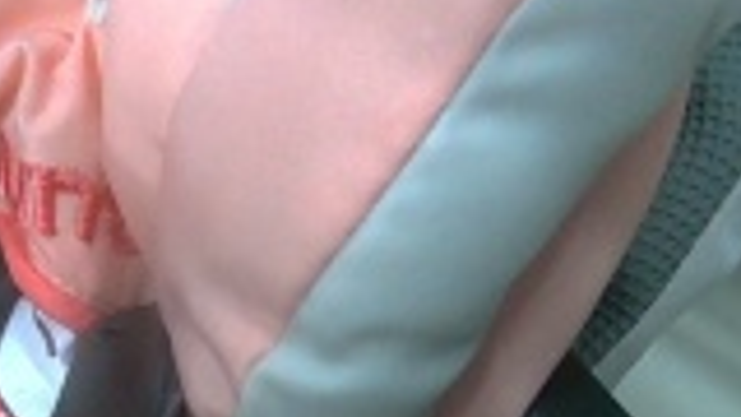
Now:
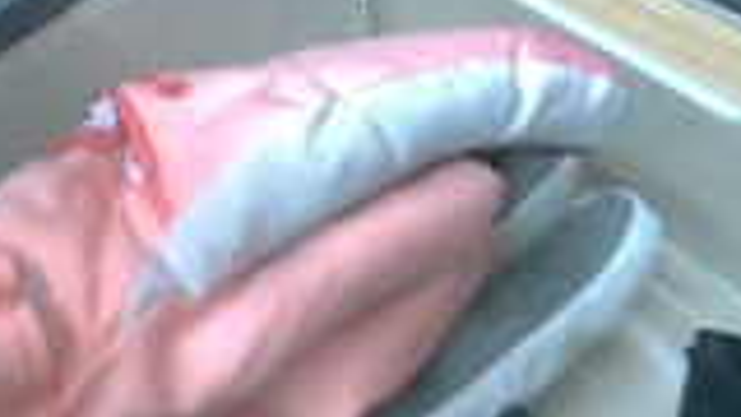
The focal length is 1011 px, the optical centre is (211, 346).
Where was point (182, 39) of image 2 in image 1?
hidden
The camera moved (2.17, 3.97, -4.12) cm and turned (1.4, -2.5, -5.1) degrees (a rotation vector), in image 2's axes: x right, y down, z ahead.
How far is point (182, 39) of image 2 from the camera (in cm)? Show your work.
Same point in image 1: hidden, so can't triangulate
Estimated depth: about 28.0 cm
